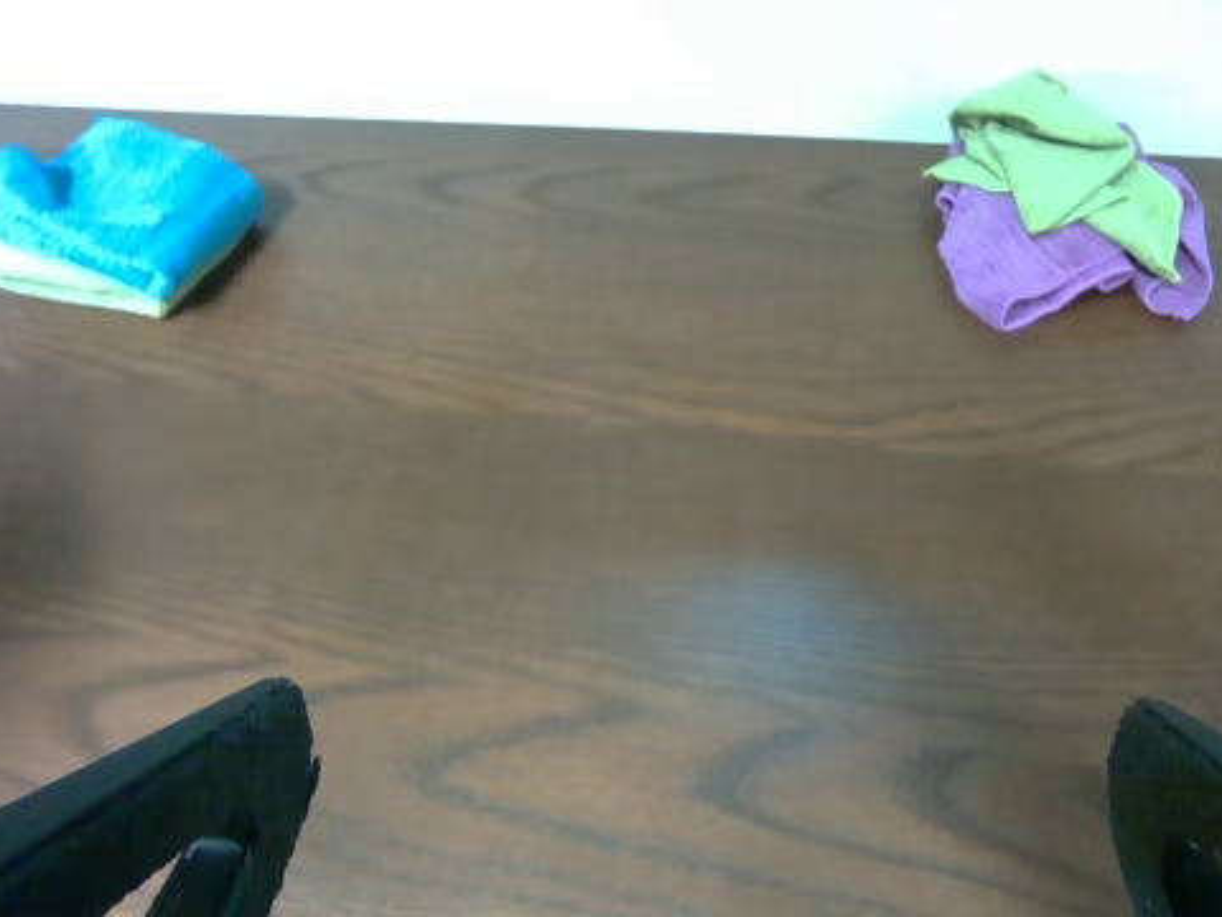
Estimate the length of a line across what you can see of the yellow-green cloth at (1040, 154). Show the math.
Real size: about 19.3 cm
Edges: (956, 107), (1178, 231)
Apparent size = sqrt((1178 - 956)^2 + (231 - 107)^2) = 254 px
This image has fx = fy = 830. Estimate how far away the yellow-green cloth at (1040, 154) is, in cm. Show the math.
Distance = focal length * real size / apparent size = 830 * 19.3 / 254 = 63.1 cm
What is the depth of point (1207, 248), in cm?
61.1
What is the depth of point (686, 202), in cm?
67.4
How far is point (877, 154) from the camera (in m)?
0.706
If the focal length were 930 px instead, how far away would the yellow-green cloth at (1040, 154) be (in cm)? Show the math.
Distance = focal length * real size / apparent size = 930 * 19.3 / 254 = 70.7 cm
